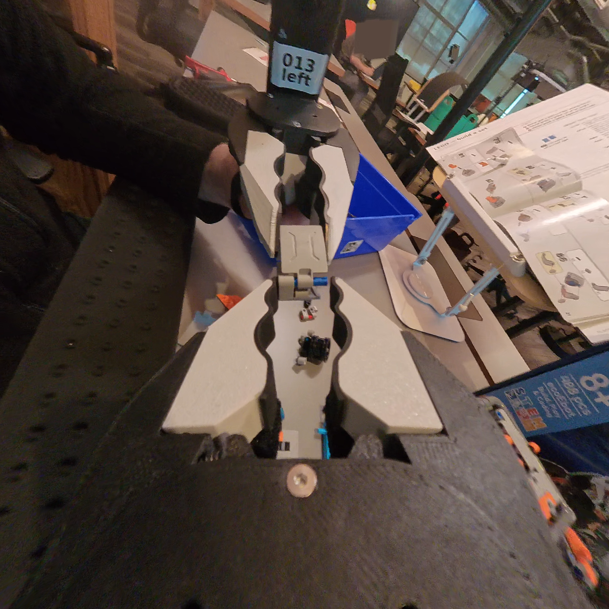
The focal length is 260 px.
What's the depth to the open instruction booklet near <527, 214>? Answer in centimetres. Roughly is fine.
approximately 35 cm

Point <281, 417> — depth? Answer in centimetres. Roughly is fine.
approximately 25 cm

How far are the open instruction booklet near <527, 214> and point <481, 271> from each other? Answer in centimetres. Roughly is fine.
approximately 272 cm

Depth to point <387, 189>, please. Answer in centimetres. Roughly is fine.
approximately 51 cm

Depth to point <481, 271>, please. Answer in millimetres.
approximately 2609 mm

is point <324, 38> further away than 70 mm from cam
yes

